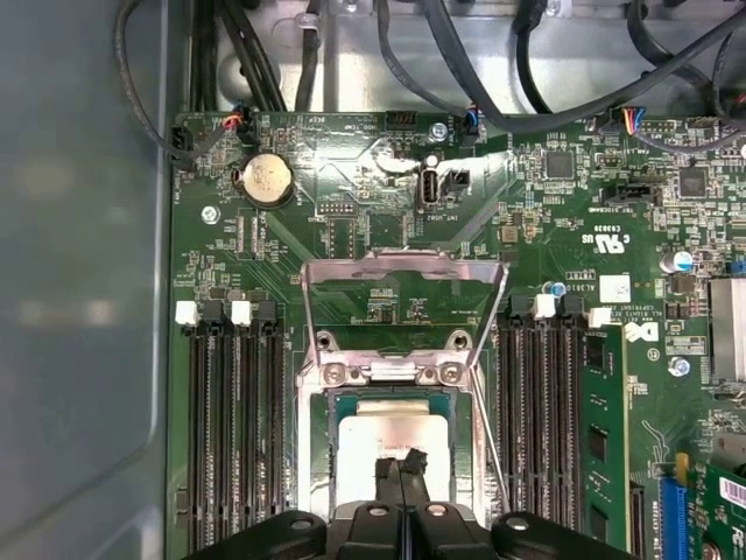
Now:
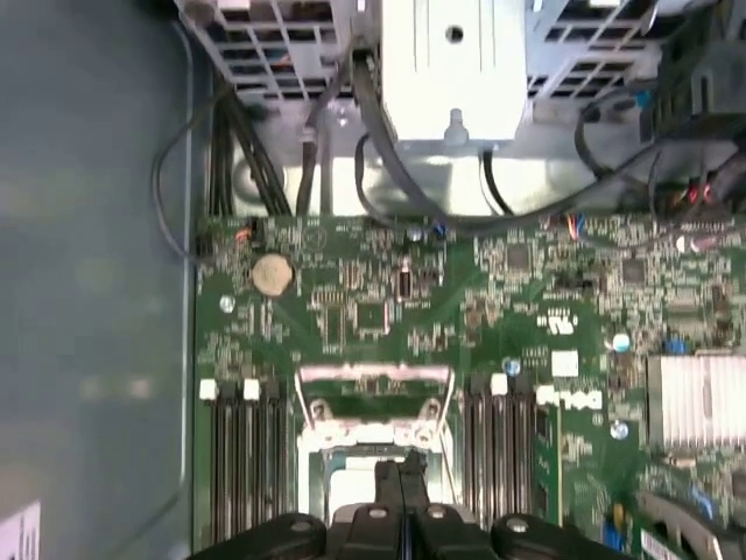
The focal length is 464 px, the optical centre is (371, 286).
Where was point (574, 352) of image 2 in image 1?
[625, 276]
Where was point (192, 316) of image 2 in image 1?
[168, 230]
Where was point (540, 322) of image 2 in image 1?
[585, 240]
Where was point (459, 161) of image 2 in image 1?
[489, 61]
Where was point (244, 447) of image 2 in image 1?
[230, 388]
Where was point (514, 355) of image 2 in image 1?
[556, 278]
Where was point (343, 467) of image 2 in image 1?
[353, 412]
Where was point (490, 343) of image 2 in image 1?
[527, 264]
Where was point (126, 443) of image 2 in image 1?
[75, 360]
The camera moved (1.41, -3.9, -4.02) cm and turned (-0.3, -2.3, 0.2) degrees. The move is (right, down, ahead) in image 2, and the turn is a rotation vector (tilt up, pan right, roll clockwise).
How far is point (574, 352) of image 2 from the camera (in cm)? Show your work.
In image 1: (625, 276)
Lens distortion: small
Corrected for the turn = (625, 276) rotated by (0.3, 2.3, -0.2) degrees = (650, 272)
Shift in y = 272 − 352 = -80 px
Pixels from centre = 272 − 286 = -14 px
Depth = (focal length × move down − pixels from centre × move ahead) / shift = (464 × (-3.9) − (-14) × (-4.02)) / (-80) = (-1809.6 − 56.28) / (-80) = -1865.88 / (-80) = 23.3 cm
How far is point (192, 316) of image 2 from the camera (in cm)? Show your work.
In image 1: (168, 230)
Lens distortion: small
Corrected for the turn = (168, 230) rotated by (0.3, 2.3, -0.2) degrees = (190, 229)
Shift in y = 229 − 316 = -87 px
Pixels from centre = 229 − 286 = -57 px
Depth = (focal length × move down − pixels from centre × move ahead) / shift = (464 × (-3.9) − (-57) × (-4.02)) / (-87) = (-1809.6 − 229.14) / (-87) = -2038.74 / (-87) = 23.4 cm
